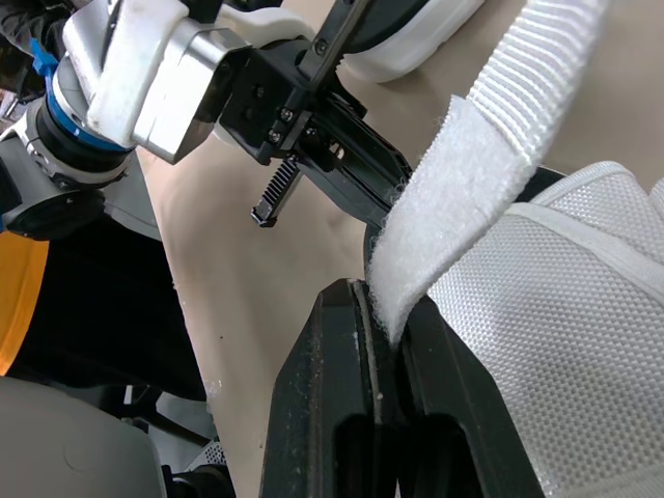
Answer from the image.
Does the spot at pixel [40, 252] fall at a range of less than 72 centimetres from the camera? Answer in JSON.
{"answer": true}
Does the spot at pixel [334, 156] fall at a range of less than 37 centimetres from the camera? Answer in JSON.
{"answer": true}
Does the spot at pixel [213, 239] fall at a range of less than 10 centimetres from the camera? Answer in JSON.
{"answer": false}
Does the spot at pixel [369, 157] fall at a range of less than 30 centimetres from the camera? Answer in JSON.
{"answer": true}
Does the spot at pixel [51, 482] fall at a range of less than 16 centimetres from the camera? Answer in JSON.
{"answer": false}
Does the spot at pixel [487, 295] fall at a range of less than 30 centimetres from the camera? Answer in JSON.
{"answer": true}
